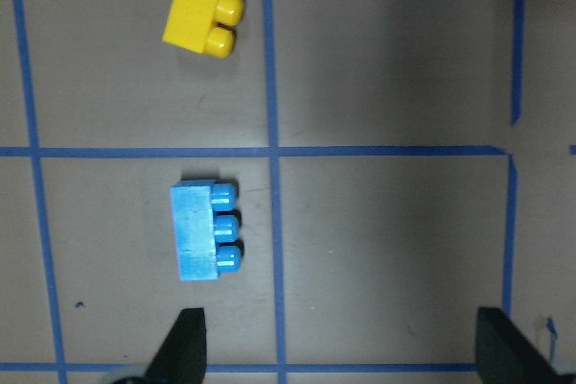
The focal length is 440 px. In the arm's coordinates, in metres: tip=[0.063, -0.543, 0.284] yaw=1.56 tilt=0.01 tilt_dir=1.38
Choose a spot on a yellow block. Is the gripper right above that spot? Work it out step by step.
Yellow block: pixel (201, 7)
Where the gripper would land: (322, 179)
Error right in the image ≈ -0.106 m
Error up in the image ≈ 0.163 m
Image right, in the arm's axes = (cos(yaw), sin(yaw)) = (cos(1.56), sin(1.56)) = (0.011, 1.000)
Image up, in the arm's axes = (-sin(yaw), cos(yaw)) = (-1.000, 0.011)
Move = error right * image right + error up * image up = -0.106 * (0.011, 1.000) + 0.163 * (-1.000, 0.011) = (-0.164, -0.104) m
Target = tip + move = (0.063, -0.543) + (-0.164, -0.104) = (-0.101, -0.647) m
Distance to move = sqrt((-0.164)^2 + (-0.104)^2) = 0.194 m
Lined up (within 0.02 m)? 0.194 >= 0.02, so no
